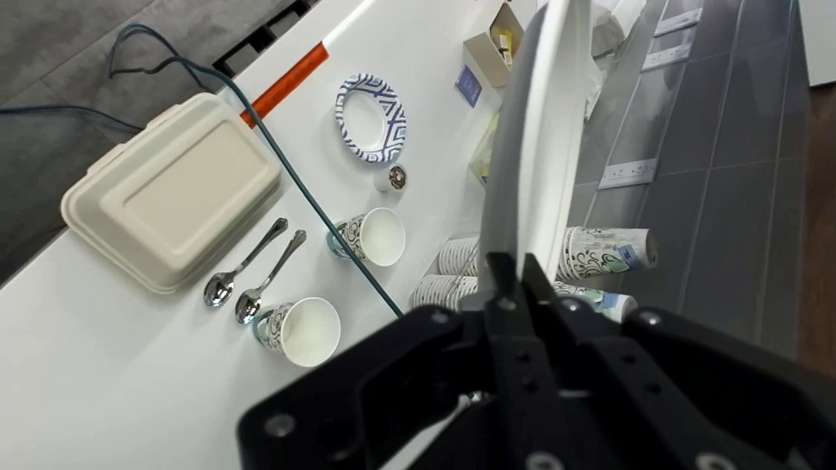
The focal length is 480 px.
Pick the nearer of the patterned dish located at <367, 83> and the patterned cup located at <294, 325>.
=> The patterned cup.
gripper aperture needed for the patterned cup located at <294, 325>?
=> 0.110 metres.
